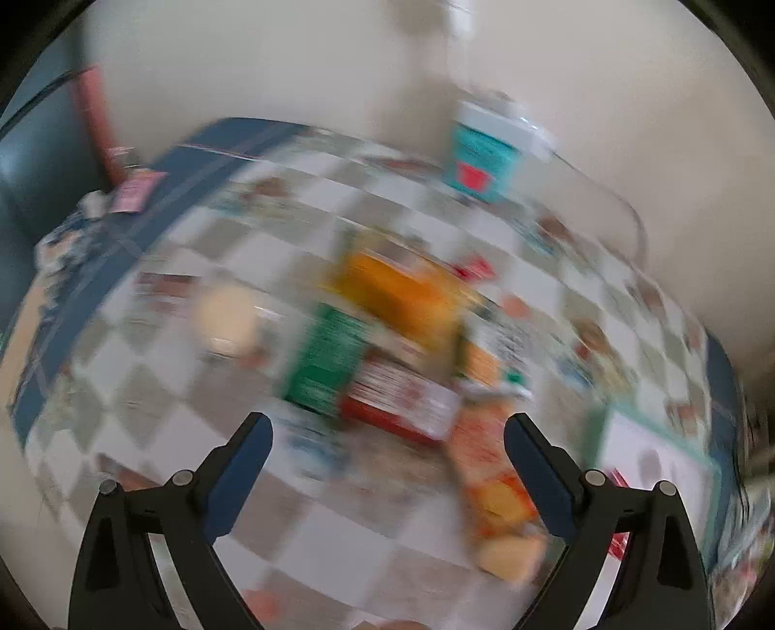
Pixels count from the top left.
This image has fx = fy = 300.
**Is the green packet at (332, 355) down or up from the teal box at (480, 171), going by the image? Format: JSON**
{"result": "down"}

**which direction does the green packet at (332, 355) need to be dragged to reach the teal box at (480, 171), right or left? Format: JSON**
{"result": "right"}

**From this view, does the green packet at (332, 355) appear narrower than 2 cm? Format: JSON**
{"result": false}

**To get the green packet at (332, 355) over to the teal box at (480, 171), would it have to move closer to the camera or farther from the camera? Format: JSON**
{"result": "farther"}

